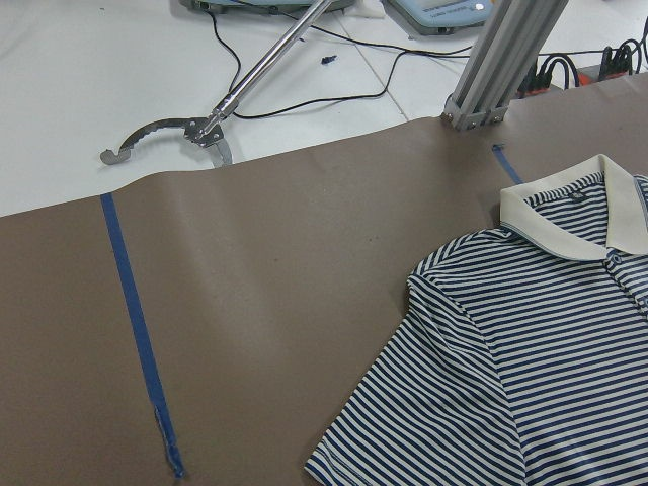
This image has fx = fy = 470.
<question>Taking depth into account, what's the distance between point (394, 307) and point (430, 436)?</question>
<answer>I'd say 10.6 cm.</answer>
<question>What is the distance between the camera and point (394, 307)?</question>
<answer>Its depth is about 40.3 cm.</answer>
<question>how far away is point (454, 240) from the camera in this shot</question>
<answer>Roughly 44.5 cm.</answer>
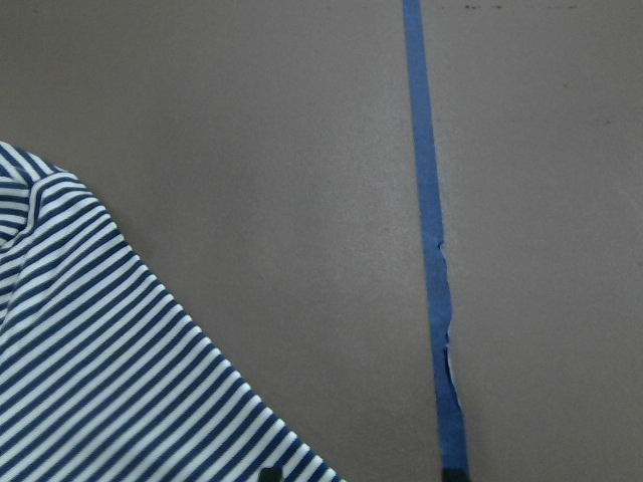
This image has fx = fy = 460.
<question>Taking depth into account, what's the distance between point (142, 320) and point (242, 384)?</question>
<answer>I'd say 5.0 cm.</answer>
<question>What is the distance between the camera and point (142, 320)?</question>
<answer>Its depth is about 19.1 cm.</answer>
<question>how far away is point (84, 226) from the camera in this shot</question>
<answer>Roughly 20.1 cm.</answer>
